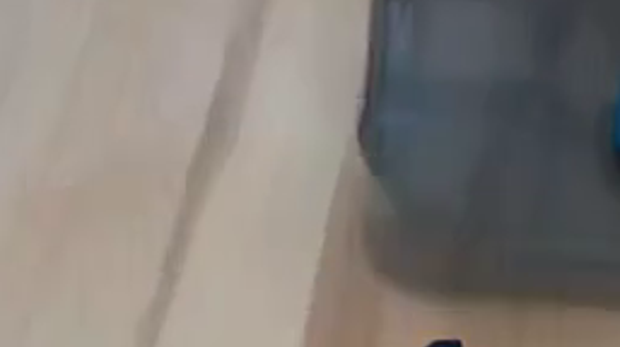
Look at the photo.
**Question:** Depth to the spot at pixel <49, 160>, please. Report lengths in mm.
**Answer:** 277 mm

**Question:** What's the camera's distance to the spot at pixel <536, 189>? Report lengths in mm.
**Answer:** 275 mm

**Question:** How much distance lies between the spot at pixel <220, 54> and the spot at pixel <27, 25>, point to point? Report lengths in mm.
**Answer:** 63 mm

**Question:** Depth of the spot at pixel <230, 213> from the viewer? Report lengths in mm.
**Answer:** 269 mm

